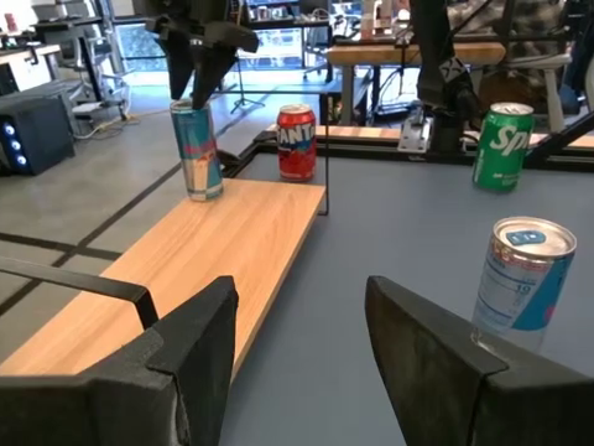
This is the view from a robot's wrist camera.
which nearer the can at (196,149) vs the board at (199,262) - The board
point (201,271) camera depth - 0.44 m
point (105,42) camera range - 4.27 m
camera depth of point (421,253) - 0.52 m
farther from lens, point (55,76) or point (3,229) - Point (55,76)
point (342,405) camera distance - 0.34 m
